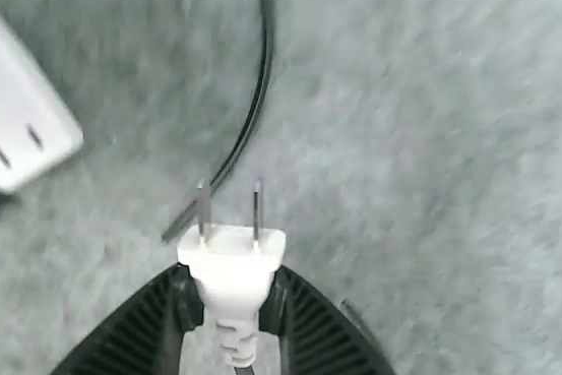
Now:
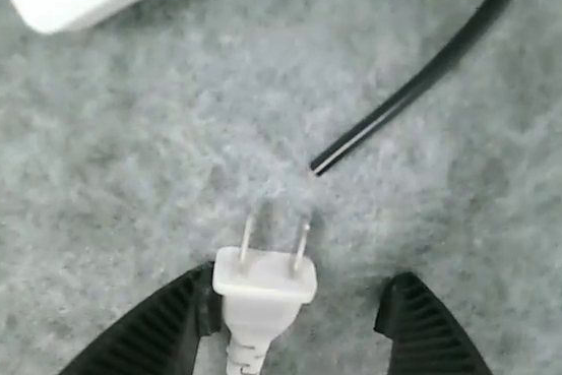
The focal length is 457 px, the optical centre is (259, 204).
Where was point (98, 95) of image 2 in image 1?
[32, 215]
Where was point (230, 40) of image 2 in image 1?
[106, 176]
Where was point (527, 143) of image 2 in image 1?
[281, 212]
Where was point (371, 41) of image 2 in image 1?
[183, 169]
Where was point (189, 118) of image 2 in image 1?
[87, 220]
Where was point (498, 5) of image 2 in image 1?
[242, 147]
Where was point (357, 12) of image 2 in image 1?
[173, 157]
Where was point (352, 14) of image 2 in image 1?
[170, 158]
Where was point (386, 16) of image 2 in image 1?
[188, 157]
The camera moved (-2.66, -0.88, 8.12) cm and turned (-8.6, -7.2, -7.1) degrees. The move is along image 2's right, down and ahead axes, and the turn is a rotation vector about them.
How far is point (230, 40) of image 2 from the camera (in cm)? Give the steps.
In image 1: (106, 176)
Lens distortion: small
Corrected for the turn = (106, 176) rotated by (8.6, 7.2, 7.1) degrees = (174, 93)
Shift in x = 174 - 230 = -56 px
Pixels from centre = 174 - 259 = -85 px
Depth = (focal length * move right - pixels from centre * move ahead) / shift = (457 * (-2.66) - (-85) * 8.12) / (-56) = (-1215.62 - (-690.2)) / (-56) = -525.42 / (-56) = 9.4 cm
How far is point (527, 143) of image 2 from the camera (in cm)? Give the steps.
In image 1: (281, 212)
Lens distortion: small
Corrected for the turn = (281, 212) rotated by (8.6, 7.2, 7.1) degrees = (343, 149)
Shift in x = 343 - 527 = -184 px
Pixels from centre = 343 - 259 = 84 px
Depth = (focal length * move right - pixels from centre * move ahead) / shift = (457 * (-2.66) - 84 * 8.12) / (-184) = (-1215.62 - 682.08) / (-184) = -1897.7 / (-184) = 10.3 cm
